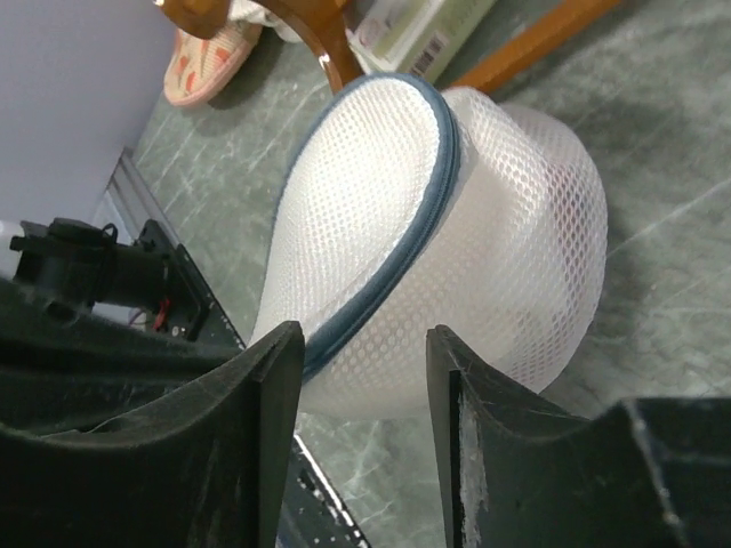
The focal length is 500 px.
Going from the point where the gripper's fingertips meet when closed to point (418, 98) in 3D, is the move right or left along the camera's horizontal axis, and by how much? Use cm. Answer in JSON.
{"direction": "right", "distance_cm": 2.2}

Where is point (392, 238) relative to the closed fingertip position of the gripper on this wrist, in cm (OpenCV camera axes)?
(1.0, -3.1, 3.2)

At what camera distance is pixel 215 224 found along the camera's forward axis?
0.520 metres

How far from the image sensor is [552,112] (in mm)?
282

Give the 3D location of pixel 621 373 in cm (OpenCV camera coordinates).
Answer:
(12.2, 4.8, 23.1)

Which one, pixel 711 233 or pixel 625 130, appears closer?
pixel 711 233

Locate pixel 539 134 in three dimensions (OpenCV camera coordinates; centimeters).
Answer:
(7.7, -6.2, 21.6)

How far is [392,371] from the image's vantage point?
0.602ft

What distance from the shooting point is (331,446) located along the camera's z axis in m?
0.348

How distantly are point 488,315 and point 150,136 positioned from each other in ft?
2.125

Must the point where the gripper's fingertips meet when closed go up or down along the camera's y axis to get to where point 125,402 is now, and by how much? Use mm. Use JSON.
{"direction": "down", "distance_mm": 25}

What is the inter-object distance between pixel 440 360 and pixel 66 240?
448 millimetres

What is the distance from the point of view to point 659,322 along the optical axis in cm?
22.4

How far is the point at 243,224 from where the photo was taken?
48.3 centimetres

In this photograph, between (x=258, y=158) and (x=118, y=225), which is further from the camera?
(x=118, y=225)

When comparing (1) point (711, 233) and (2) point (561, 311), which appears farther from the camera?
(1) point (711, 233)

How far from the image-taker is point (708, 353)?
208 mm

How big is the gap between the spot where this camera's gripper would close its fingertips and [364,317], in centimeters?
2.4

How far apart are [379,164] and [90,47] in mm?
634

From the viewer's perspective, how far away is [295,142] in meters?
0.452

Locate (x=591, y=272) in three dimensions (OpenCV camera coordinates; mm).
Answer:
(93, -1, 200)

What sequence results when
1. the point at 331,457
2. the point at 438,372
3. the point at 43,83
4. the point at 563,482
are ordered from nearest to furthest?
1. the point at 563,482
2. the point at 438,372
3. the point at 331,457
4. the point at 43,83

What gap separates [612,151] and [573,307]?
0.106 meters

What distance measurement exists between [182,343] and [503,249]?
126 millimetres

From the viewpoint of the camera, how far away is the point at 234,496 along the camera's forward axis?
0.262ft

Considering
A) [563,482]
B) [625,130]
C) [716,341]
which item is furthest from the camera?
[625,130]

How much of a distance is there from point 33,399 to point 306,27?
0.305 metres
